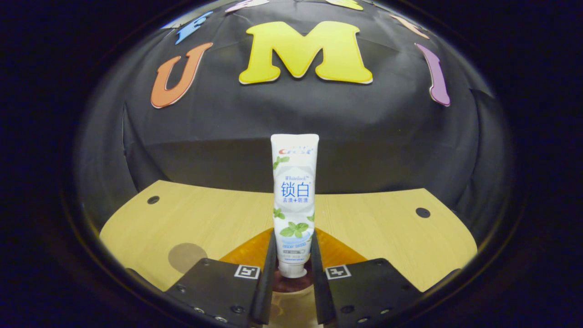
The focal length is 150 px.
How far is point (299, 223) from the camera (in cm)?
10.9
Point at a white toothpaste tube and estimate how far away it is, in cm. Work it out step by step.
Position in the image: (294, 147)
Edge pixels: (273, 205), (314, 205)
Size in pixels = 314 − 273 = 41 px
Physical size ≈ 3.1 cm
Depth = focal length × physical size / size in pixels = 150 × 3.1 / 41 = 11.3 cm
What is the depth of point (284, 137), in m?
0.109
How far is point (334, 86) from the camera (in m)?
0.294
